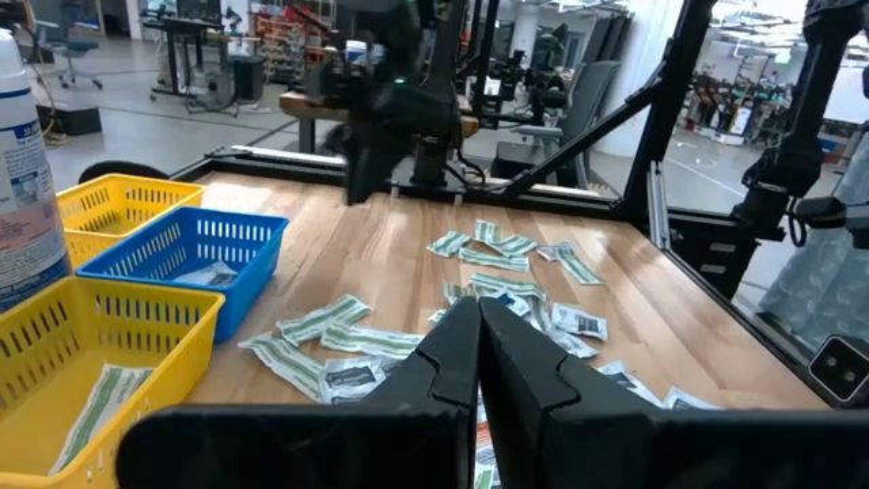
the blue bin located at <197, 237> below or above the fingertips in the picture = above
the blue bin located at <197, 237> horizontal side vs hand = left
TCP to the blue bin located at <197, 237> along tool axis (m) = 0.33
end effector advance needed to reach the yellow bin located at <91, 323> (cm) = 18
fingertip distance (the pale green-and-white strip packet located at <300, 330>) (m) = 0.30
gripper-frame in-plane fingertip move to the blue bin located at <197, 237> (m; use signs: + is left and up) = [0.26, -0.09]
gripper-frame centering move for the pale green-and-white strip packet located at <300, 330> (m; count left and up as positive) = [0.13, -0.14]
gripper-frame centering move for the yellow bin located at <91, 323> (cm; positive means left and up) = [26, -10]
